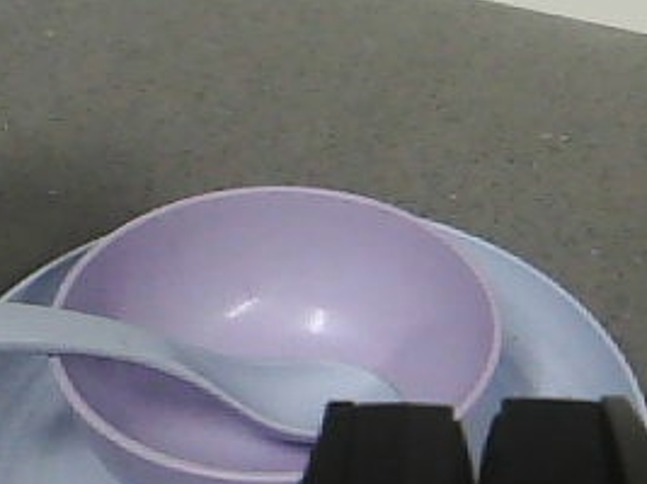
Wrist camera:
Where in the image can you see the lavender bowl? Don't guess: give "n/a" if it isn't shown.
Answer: <270, 294>
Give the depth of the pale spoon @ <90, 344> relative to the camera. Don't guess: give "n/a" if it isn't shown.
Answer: approx. 34.6 cm
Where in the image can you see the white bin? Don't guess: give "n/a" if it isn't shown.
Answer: n/a
